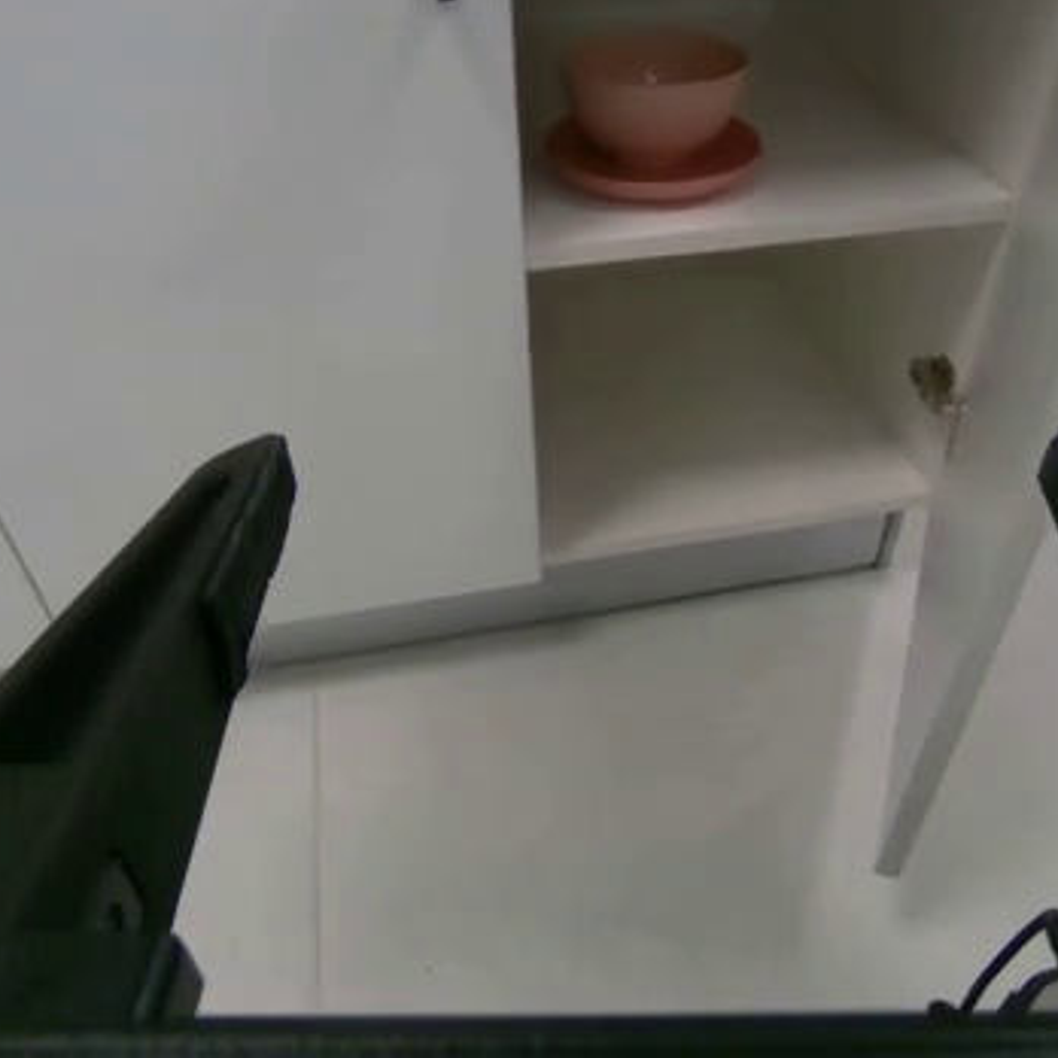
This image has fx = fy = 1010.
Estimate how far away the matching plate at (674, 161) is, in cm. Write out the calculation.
Real span ≈ 14.9 cm
Endpoints: (551, 163), (758, 160)
Apparent span = √((758 - 551)² + (163 - 160)²) = 207 px
Depth = focal length × real span / apparent span = 1010 × 14.9 / 207 = 72.7 cm
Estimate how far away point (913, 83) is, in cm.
82.4
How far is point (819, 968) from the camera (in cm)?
71.0
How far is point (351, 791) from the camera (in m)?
0.804
